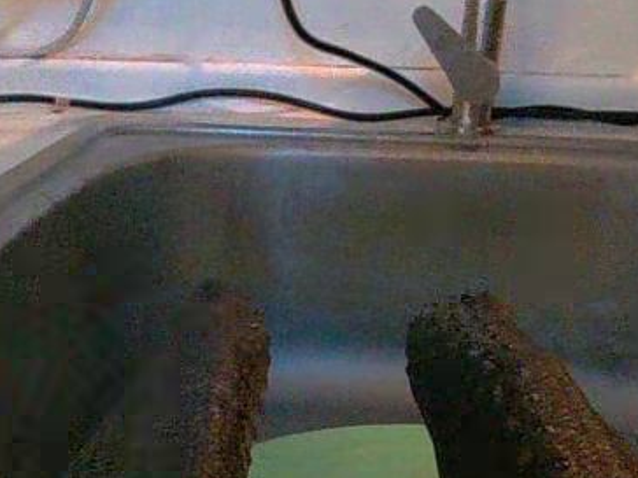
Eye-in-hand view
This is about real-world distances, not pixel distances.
The point at x=177, y=49 and the point at x=99, y=188 sit about 7 inches from each other.
The 3D distance between the point at x=356, y=179 and the point at x=211, y=239 comes to 4 inches.
Measured point to point, the point at x=123, y=295 and the point at x=56, y=251 are 3 inches apart.
The distance from the camera to the point at x=177, y=49 exceeds that to the point at x=99, y=188 by 6 inches.
